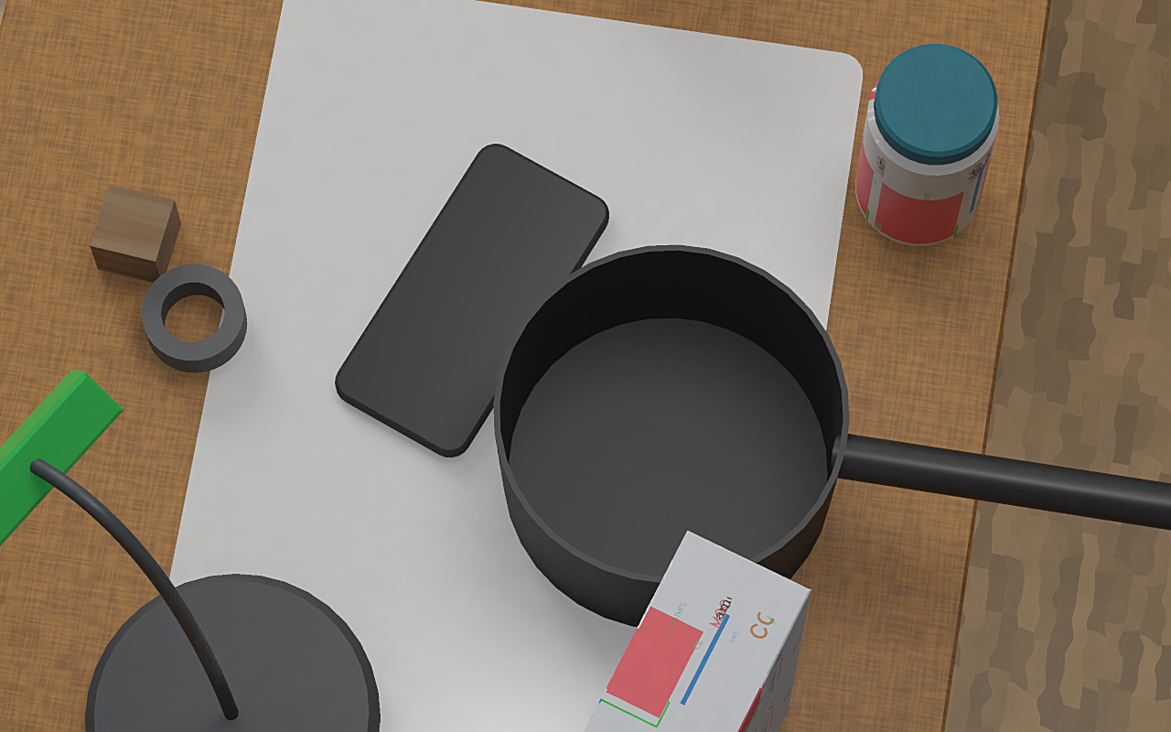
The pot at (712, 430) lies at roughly 2.00 m from the camera.
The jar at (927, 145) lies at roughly 1.92 m from the camera.
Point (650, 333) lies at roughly 2.02 m from the camera.
